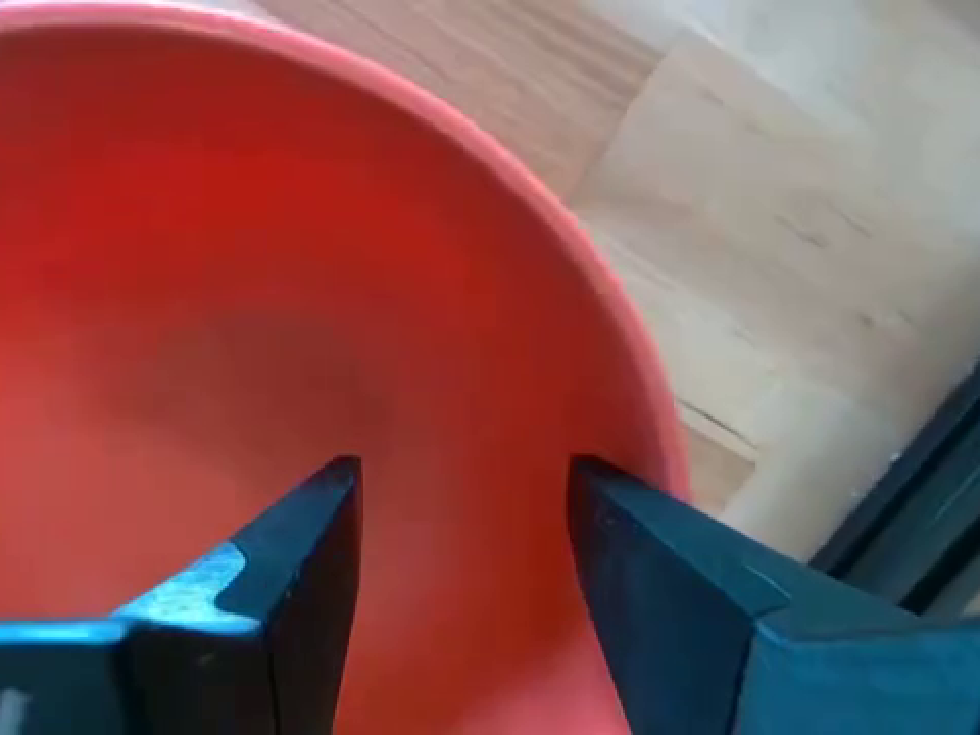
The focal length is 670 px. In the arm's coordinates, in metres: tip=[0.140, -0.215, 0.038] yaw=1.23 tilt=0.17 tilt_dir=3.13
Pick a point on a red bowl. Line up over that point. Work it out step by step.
Red bowl: at (52, 266)
Spot straight below the gripper: (468, 440)
Gap right in the picture ≈ -0.080 m
Gap up in the picture ≈ 0.034 m
Picture right, in the arm's axes = (cos(yaw), sin(yaw)) = (cos(1.23), sin(1.23)) = (0.334, 0.942)
Picture up, in the arm's axes = (-sin(yaw), cos(yaw)) = (-0.942, 0.334)
Move = gap right * picture right + gap up * picture up = -0.080 * (0.334, 0.942) + 0.034 * (-0.942, 0.334) = (-0.059, -0.064) m
Target = tip + move = (0.140, -0.215) + (-0.059, -0.064) = (0.081, -0.279) m
Distance to move = sqrt((-0.059)^2 + (-0.064)^2) = 0.087 m
Already lined up (within 0.02 m)? 0.087 >= 0.02, so no
